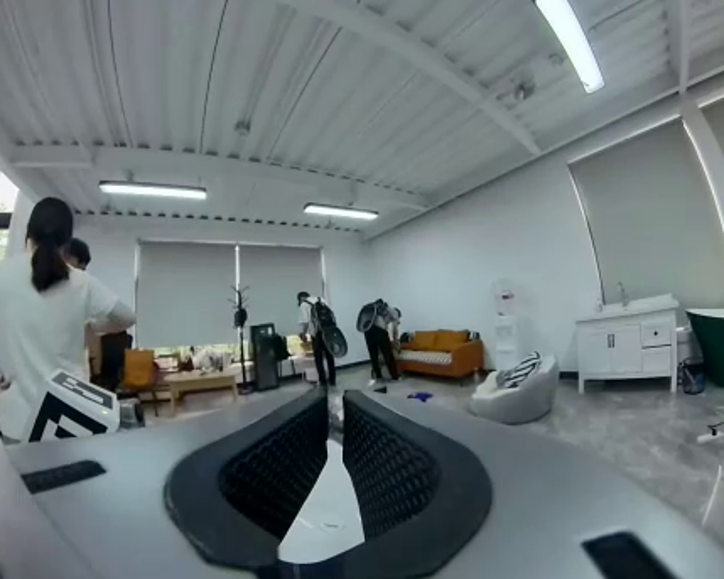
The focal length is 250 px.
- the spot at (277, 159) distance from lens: 2.45 m
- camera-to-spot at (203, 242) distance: 3.75 m
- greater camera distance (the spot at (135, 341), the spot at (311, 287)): The spot at (311, 287)
